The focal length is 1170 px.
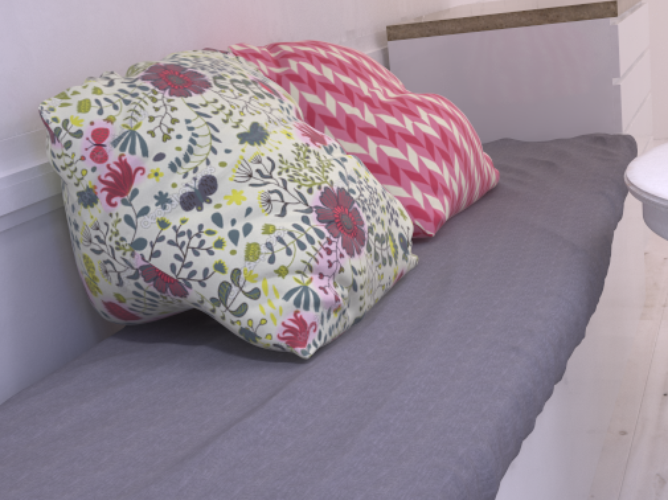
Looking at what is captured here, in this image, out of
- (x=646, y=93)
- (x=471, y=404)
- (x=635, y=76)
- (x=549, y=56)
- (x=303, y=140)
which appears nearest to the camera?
(x=471, y=404)

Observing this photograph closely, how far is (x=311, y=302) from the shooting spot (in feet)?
5.45

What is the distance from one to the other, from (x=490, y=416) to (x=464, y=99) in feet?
7.32

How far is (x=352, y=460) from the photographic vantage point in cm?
129

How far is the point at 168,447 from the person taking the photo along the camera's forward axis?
4.55 ft

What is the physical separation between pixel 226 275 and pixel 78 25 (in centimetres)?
60

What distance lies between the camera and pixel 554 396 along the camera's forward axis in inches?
75.2

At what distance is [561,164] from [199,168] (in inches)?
58.6

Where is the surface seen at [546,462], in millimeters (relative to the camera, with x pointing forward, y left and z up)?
(1827, -322, -324)

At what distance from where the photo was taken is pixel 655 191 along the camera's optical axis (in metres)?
1.83

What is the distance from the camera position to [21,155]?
179cm

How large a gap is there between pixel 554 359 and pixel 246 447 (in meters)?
0.52

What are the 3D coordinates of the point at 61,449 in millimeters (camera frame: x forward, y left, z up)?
(1410, 334, -245)

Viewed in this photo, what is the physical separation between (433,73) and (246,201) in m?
1.95

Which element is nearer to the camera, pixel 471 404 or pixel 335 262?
pixel 471 404

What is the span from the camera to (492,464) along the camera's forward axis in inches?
52.0

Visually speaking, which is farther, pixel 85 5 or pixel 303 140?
pixel 85 5

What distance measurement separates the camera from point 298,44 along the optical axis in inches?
96.3

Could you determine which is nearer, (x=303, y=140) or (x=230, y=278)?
(x=230, y=278)

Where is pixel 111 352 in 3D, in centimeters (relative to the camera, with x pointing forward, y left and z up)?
(180, 35, -16)

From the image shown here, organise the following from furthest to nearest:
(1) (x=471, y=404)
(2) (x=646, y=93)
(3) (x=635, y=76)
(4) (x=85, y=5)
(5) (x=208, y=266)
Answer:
(2) (x=646, y=93) > (3) (x=635, y=76) > (4) (x=85, y=5) > (5) (x=208, y=266) > (1) (x=471, y=404)

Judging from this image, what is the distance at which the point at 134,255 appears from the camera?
5.56ft

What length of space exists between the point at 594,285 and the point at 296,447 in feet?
2.72
